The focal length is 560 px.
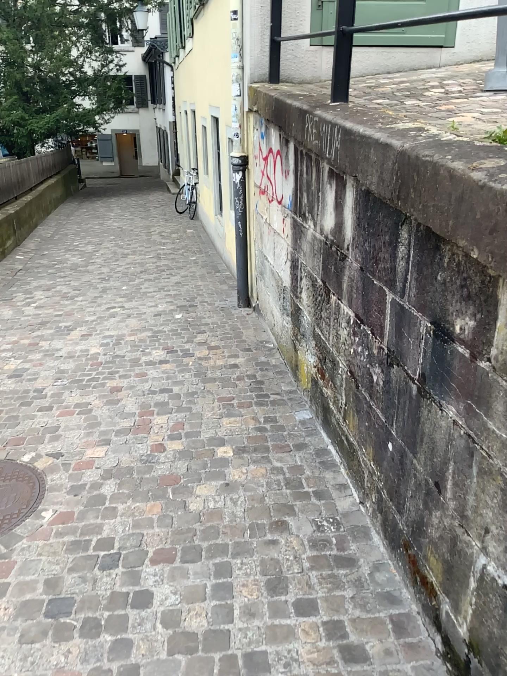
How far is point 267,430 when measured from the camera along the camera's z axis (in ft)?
10.0

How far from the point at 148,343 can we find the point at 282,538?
8.12ft

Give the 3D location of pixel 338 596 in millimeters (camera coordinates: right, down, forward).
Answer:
(294, 915, 1932)

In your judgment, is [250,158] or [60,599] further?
[250,158]

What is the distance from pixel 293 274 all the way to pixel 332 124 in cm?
131

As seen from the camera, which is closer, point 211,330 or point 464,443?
point 464,443

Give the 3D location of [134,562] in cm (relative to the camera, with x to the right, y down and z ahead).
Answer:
(-45, 88, 213)

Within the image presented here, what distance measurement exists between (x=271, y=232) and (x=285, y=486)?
2.08 metres

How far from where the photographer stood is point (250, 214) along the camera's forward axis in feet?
15.3

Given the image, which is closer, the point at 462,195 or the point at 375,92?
the point at 462,195

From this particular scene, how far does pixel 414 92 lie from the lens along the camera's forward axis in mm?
3279

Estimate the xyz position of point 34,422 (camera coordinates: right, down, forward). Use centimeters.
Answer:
(-127, 53, 327)

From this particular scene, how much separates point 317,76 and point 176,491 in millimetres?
3360

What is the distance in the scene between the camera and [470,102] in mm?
2674

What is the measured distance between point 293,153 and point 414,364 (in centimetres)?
186

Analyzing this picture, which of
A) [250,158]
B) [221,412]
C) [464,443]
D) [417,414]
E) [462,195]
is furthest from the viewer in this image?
[250,158]

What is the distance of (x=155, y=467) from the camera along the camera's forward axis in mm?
2758

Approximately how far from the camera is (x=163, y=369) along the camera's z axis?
12.8 ft

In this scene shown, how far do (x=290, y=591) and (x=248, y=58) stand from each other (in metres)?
3.95

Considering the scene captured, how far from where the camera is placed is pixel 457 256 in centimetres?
146

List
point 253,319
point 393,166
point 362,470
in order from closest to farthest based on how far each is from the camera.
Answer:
point 393,166, point 362,470, point 253,319

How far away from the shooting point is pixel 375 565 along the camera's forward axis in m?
2.06

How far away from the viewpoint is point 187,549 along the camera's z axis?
7.19ft
